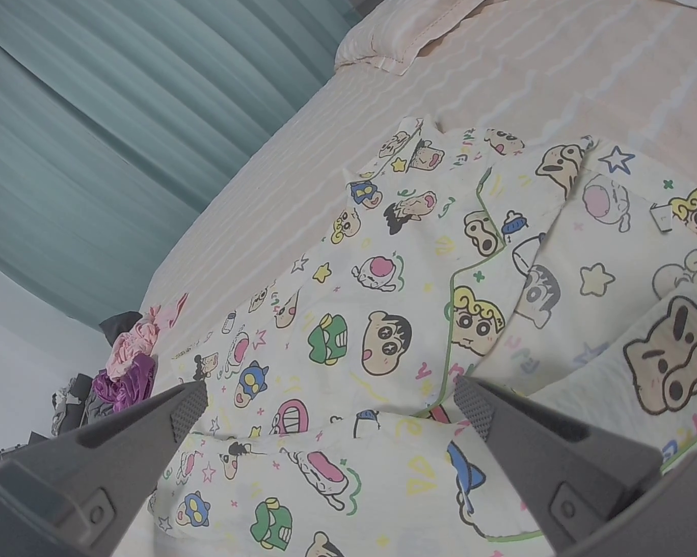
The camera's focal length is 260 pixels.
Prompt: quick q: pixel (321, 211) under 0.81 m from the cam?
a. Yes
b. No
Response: a

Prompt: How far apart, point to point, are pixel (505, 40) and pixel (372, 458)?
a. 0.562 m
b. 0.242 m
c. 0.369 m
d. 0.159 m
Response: a

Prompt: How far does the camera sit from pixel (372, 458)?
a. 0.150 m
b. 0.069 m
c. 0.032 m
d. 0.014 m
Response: a

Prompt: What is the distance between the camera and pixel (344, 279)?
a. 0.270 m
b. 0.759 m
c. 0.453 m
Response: a

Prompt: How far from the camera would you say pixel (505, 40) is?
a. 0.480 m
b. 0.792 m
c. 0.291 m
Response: c

